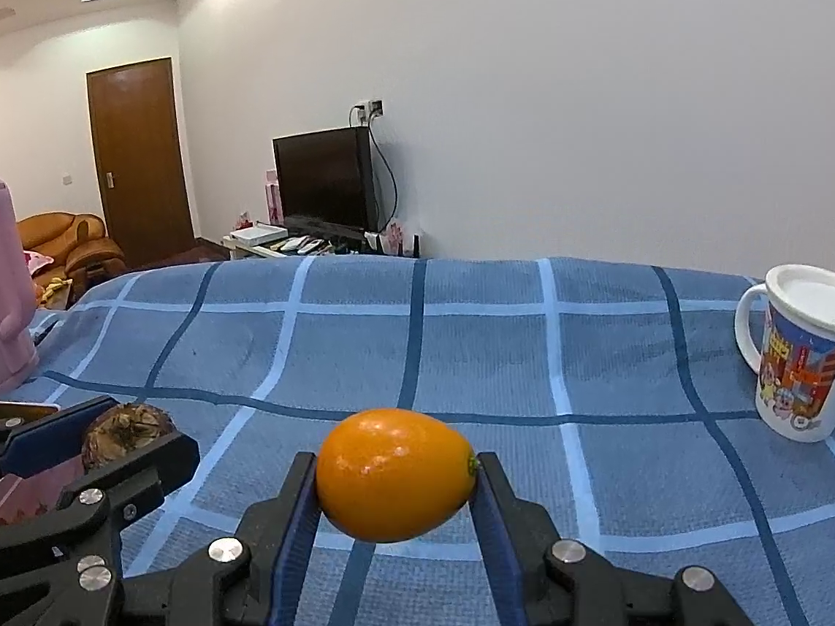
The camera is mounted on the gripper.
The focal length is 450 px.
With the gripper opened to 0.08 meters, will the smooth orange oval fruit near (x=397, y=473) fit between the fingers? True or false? True.
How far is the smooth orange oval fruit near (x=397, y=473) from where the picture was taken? It's roughly 99 millimeters from the lens.
